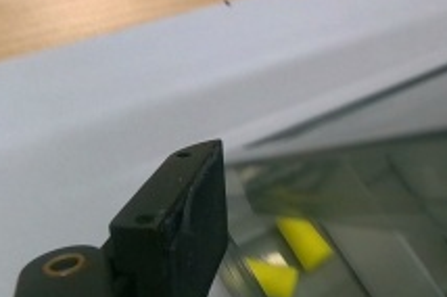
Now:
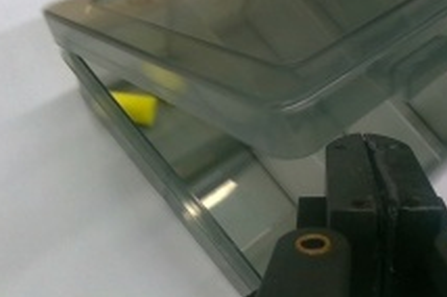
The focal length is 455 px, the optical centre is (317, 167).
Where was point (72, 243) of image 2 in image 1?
out of view
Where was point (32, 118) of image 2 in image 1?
hidden
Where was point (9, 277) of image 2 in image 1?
out of view
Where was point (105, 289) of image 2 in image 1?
out of view
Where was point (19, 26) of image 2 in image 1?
[151, 157]
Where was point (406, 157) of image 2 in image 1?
on the gripper
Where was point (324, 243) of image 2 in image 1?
on the gripper
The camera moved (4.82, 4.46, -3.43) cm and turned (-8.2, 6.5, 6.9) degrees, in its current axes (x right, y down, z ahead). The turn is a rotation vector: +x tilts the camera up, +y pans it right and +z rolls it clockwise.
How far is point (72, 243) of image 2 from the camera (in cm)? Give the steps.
In image 1: out of view, so can't triangulate
Depth by eye ≈ 17.9 cm
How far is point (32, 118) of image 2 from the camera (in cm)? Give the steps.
In image 1: hidden, so can't triangulate
Depth by eye ≈ 19.3 cm
